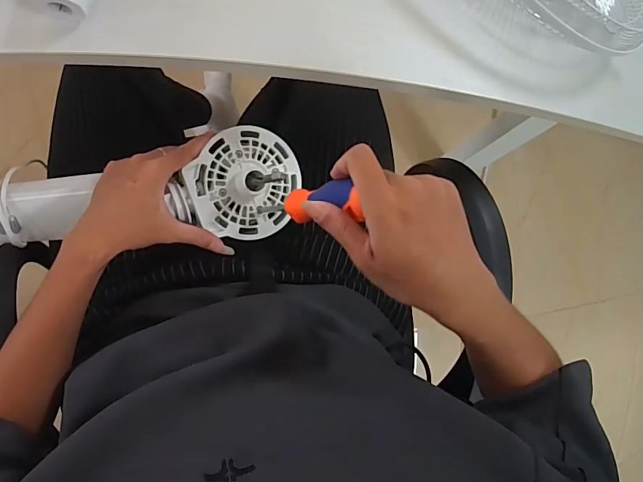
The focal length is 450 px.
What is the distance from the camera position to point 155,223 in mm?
383

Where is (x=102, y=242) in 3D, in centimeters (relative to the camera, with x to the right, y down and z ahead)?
(-19.0, 0.5, 35.9)

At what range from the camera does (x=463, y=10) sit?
43.6 centimetres

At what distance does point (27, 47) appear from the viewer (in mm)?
306

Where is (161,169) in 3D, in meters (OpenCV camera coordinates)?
(-0.144, -0.064, 0.384)

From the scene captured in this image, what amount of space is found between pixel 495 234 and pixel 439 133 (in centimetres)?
92.2

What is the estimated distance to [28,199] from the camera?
15.33 inches

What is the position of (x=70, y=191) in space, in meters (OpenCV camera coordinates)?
(-0.251, -0.046, 0.398)

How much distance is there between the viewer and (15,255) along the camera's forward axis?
42.3 cm

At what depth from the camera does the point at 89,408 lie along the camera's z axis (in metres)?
0.323

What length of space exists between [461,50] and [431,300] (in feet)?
0.935

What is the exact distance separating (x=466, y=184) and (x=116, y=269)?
1.421ft

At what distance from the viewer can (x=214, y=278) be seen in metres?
0.437

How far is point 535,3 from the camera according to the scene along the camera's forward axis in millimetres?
381

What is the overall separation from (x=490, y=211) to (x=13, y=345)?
551 millimetres

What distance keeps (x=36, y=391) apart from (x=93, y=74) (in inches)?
17.85

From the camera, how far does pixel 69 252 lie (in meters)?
0.352
